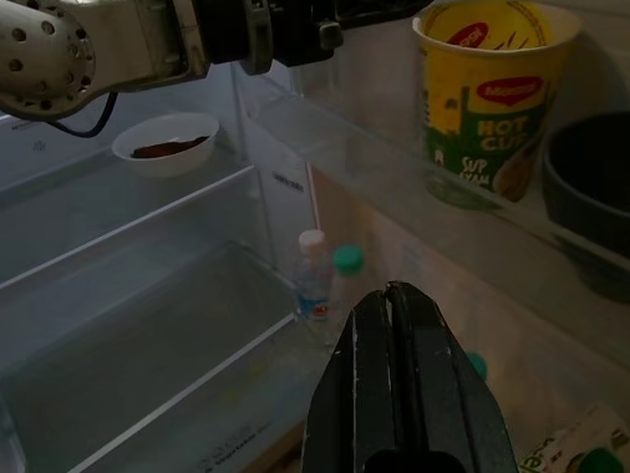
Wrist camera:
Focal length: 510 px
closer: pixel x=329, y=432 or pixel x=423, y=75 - pixel x=329, y=432
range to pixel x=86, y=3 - 22.5 cm
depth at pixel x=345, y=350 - 8.3 cm
